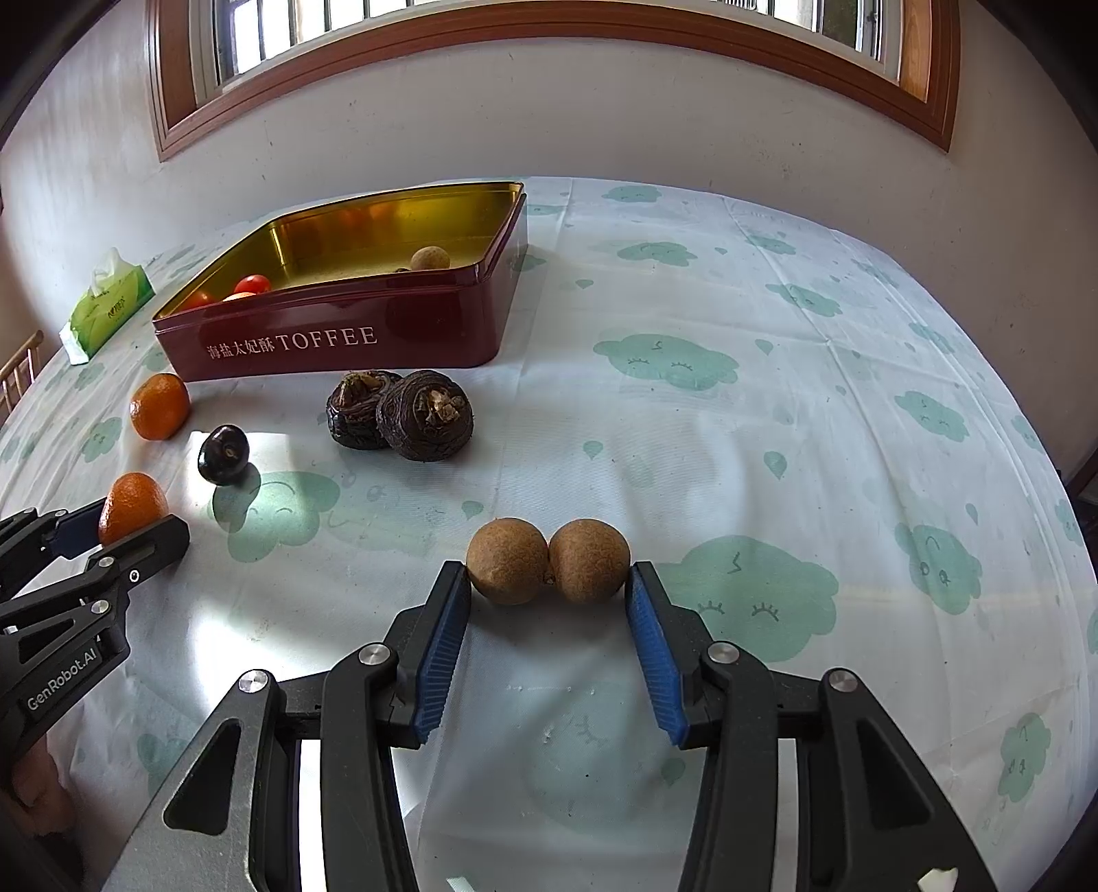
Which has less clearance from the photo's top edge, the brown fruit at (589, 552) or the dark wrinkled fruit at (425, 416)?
the dark wrinkled fruit

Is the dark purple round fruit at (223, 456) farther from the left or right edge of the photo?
right

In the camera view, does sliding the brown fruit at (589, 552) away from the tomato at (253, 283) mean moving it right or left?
right

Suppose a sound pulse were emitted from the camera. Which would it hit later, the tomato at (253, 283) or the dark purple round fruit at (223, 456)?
the tomato

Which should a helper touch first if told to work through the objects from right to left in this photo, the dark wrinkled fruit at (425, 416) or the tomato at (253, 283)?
the dark wrinkled fruit

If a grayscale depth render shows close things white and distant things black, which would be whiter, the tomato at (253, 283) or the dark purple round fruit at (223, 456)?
the dark purple round fruit

